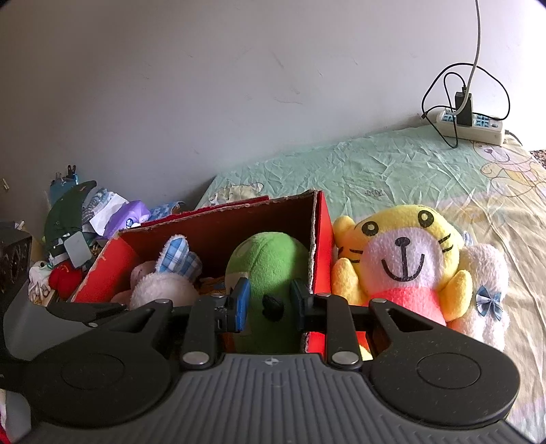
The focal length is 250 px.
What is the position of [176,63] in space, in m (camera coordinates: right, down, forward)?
(-0.235, -0.383, 0.498)

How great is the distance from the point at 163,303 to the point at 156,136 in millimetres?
676

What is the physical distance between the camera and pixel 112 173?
0.74 metres

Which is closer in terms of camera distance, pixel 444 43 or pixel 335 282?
pixel 335 282

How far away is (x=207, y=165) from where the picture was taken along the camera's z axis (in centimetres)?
67.7

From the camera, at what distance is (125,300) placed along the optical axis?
0.874 feet

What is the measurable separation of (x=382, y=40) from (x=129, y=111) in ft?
2.21

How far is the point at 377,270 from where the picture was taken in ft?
0.61

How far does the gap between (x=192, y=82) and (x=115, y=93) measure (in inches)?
9.96

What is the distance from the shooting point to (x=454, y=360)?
0.05 meters

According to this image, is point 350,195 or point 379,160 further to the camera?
point 379,160

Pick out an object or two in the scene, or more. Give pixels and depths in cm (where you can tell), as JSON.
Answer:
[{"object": "blue bow", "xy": [485, 295], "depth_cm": 15.4}, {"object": "yellow tiger plush", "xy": [410, 260], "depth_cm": 17.6}, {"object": "blue checked ear", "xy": [174, 255], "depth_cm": 25.7}, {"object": "red cardboard box", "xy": [321, 236]}, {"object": "green plush", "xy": [270, 263], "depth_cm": 15.0}]

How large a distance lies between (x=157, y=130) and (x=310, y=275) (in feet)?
2.15

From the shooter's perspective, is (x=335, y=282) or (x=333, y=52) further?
(x=333, y=52)

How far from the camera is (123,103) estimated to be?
1.878 feet

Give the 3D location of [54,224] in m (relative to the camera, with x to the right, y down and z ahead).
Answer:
(-0.646, 0.007, 0.543)

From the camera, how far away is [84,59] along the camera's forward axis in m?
0.47

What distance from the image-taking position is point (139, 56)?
0.48 metres
